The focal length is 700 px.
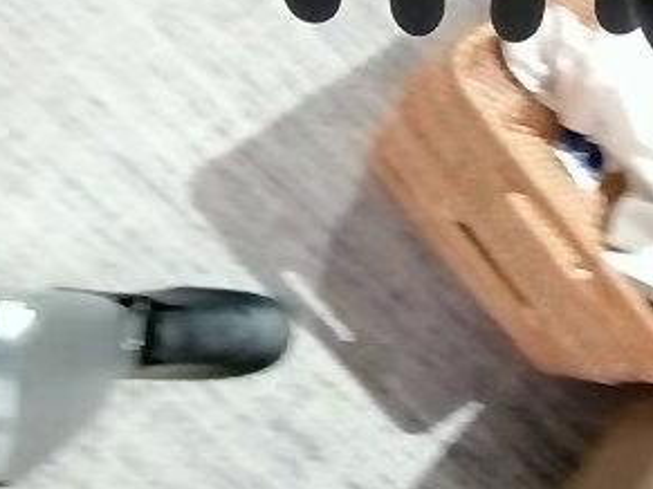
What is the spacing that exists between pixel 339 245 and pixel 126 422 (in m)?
0.202

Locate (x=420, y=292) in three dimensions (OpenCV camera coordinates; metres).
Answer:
(0.082, 0.042, 0.608)

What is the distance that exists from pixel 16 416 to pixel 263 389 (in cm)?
28.1

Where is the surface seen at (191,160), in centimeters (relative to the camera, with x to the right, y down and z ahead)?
(-10.5, -6.9, 58.2)

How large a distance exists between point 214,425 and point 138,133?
23.3 cm

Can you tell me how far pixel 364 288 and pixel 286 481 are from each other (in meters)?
0.158

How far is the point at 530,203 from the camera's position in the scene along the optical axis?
41.6 centimetres

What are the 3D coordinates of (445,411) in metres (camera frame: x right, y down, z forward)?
(0.102, 0.142, 0.603)

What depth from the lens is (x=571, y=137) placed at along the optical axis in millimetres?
513

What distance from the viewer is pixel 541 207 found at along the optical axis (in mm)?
410

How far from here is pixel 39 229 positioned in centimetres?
56.0

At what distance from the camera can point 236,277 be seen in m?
0.582

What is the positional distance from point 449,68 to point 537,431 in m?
0.368

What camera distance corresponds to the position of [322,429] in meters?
0.584

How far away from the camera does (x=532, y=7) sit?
0.161 metres

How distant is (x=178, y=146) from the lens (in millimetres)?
581

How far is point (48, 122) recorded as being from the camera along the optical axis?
566mm

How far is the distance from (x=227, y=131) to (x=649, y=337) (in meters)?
0.364
